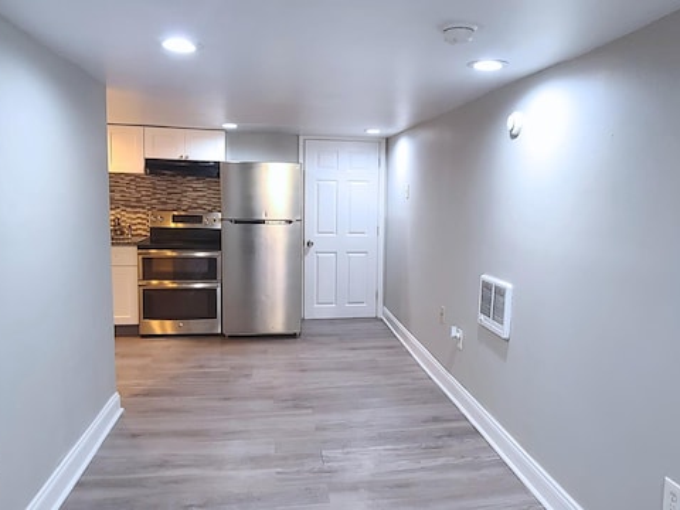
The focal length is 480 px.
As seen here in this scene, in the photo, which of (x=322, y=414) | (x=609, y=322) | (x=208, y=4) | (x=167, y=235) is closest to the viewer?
(x=208, y=4)

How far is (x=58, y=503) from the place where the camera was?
207 cm

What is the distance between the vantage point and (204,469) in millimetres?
2443

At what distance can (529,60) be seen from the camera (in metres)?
2.24

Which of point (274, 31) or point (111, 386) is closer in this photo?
point (274, 31)

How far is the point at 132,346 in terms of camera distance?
4.32 m

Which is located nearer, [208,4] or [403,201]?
[208,4]

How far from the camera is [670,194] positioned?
1.70m

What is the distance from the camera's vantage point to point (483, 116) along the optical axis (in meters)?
3.02

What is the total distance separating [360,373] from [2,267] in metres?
2.81

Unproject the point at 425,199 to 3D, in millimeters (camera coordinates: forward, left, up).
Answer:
(4106, -703, 467)

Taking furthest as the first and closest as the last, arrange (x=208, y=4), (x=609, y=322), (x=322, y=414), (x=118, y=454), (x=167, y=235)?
(x=167, y=235)
(x=322, y=414)
(x=118, y=454)
(x=609, y=322)
(x=208, y=4)

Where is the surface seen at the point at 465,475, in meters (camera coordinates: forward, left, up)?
(2.53, -0.63, -1.12)

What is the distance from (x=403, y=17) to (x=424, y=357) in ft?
9.80

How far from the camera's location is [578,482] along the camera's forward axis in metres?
2.15

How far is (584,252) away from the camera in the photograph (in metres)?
2.15

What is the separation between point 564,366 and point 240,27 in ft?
6.52

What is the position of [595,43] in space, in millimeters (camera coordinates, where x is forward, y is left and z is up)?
(1999, -997, 833)

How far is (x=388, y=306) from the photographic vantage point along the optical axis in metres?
5.40

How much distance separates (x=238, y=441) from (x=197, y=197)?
2808 millimetres

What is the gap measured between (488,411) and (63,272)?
247cm

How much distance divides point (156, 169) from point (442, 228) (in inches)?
107

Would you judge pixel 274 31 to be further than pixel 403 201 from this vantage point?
No
